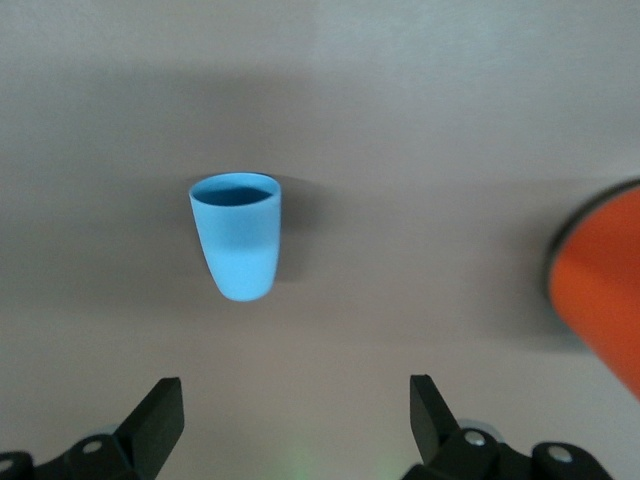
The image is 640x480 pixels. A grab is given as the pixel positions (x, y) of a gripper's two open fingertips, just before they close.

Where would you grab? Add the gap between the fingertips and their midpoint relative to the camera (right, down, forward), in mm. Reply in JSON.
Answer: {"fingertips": [[194, 244], [291, 245]], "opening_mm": 90, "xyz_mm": [-74, 3, 356]}

